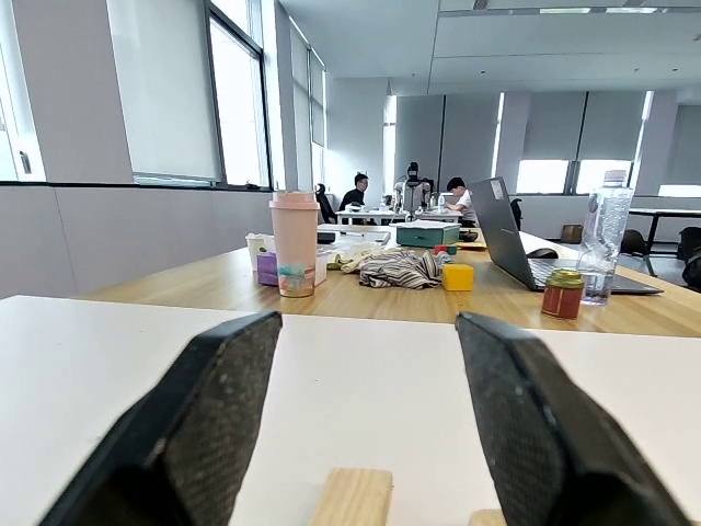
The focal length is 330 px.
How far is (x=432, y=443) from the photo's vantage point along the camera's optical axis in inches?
8.51

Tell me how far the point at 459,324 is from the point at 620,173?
58.4 cm

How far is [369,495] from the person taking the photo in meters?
0.17

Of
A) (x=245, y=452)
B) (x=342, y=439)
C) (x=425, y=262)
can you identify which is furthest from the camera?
(x=425, y=262)

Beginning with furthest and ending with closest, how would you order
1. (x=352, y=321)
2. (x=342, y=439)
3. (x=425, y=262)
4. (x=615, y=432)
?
(x=425, y=262), (x=352, y=321), (x=342, y=439), (x=615, y=432)

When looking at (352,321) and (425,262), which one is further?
(425,262)

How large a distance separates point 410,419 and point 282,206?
1.295 feet

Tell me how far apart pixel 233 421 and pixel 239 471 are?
1.4 centimetres

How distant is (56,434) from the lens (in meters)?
0.22

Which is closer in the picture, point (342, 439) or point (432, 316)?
point (342, 439)

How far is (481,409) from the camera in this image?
0.271 ft

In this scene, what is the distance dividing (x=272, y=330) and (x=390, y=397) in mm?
193

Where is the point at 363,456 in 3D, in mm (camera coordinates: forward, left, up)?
(204, -2, -103)

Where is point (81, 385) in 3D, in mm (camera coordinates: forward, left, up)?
(270, 227, -79)

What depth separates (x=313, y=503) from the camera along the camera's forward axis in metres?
0.17

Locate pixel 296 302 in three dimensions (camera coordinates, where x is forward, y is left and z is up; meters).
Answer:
(0.522, 0.100, -0.023)

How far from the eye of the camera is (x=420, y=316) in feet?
1.53

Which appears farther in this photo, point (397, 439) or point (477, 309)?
point (477, 309)

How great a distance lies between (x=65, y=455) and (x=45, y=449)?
1.6cm

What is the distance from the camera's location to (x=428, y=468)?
7.73 inches

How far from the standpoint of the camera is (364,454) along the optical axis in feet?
0.68

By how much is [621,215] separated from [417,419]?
1.565 ft

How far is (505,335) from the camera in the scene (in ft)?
0.24
